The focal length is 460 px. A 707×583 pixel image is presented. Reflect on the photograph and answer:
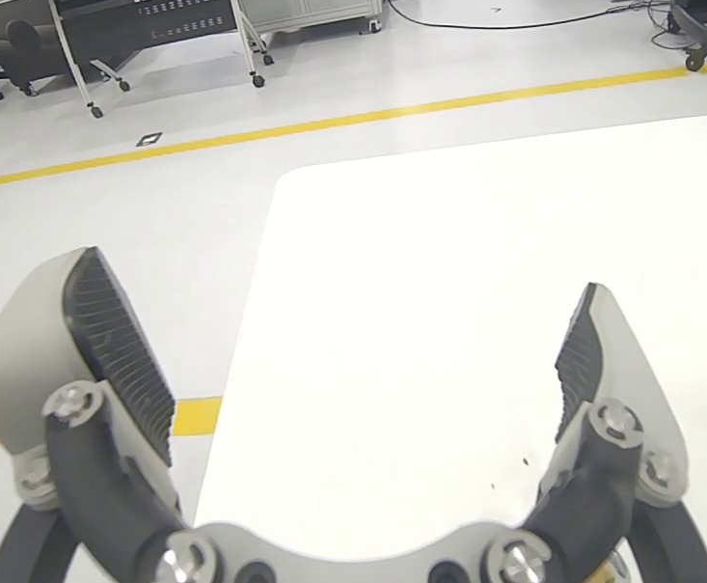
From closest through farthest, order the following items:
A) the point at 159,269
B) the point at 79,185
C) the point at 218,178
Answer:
1. the point at 159,269
2. the point at 218,178
3. the point at 79,185

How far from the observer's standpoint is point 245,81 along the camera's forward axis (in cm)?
261.6

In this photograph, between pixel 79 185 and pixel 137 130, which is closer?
pixel 79 185

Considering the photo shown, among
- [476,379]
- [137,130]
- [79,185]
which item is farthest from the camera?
[137,130]

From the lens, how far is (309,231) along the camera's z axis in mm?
462

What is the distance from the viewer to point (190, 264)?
5.242 feet

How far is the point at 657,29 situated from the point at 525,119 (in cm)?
110.8

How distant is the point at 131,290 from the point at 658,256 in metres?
1.562

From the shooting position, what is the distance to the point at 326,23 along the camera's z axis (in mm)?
3072

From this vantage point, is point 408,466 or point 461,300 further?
point 461,300

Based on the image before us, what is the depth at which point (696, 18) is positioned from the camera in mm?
1911

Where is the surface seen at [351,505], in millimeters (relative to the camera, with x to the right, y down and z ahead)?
(-1, 129, 285)

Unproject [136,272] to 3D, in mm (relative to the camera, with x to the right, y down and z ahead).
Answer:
(-763, -66, 1626)

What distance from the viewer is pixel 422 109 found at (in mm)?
2039

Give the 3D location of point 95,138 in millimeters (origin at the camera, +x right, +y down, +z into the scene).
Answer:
(-1412, -832, 2468)

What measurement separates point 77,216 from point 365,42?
1870 millimetres

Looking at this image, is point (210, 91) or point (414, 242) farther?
point (210, 91)

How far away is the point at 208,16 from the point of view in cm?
244.3

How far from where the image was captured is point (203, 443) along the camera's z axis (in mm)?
1106

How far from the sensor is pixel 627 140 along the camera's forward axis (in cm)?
46.4

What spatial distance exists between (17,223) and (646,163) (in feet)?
7.852

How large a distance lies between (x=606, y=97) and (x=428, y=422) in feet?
6.679

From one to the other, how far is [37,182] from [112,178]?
46.9 cm
